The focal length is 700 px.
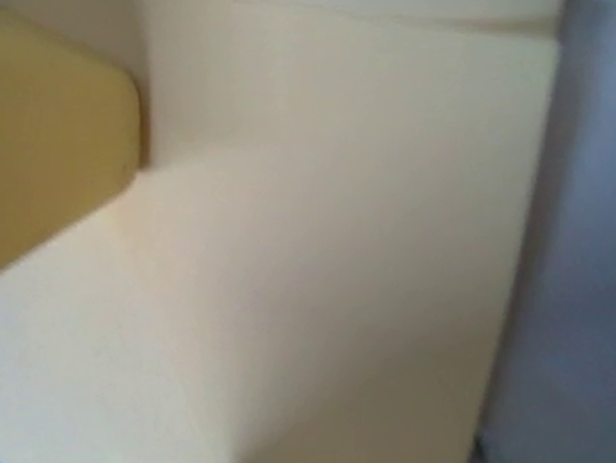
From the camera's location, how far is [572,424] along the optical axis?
2.56 inches

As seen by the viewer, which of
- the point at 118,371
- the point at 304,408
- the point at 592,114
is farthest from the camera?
the point at 118,371

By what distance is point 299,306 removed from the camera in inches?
3.17

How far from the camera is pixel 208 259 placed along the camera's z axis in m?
0.088

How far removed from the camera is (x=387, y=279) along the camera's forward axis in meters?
0.073

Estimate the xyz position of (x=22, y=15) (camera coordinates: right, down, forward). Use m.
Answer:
(-0.044, -0.033, 0.104)

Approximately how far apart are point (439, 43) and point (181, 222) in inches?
1.59

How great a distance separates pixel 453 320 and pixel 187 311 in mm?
38

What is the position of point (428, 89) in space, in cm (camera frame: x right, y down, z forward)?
(1.1, -1.3, 6.8)

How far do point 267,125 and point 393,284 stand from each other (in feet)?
0.075

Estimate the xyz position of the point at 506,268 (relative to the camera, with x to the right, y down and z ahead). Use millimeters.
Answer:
(18, 4, 66)

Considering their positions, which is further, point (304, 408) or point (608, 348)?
point (304, 408)

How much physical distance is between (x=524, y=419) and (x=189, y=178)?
48 millimetres

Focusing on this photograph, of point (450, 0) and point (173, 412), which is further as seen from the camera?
point (173, 412)

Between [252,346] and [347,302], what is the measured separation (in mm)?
16

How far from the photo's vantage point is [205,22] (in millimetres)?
82

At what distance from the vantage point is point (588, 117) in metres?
0.060

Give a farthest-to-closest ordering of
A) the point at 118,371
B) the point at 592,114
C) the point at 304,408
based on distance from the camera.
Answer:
1. the point at 118,371
2. the point at 304,408
3. the point at 592,114

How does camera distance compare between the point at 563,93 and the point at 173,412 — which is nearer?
the point at 563,93

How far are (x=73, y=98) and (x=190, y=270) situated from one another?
0.026m

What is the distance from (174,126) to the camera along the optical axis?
8.8cm

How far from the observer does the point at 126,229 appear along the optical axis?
0.320 ft

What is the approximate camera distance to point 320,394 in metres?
0.081
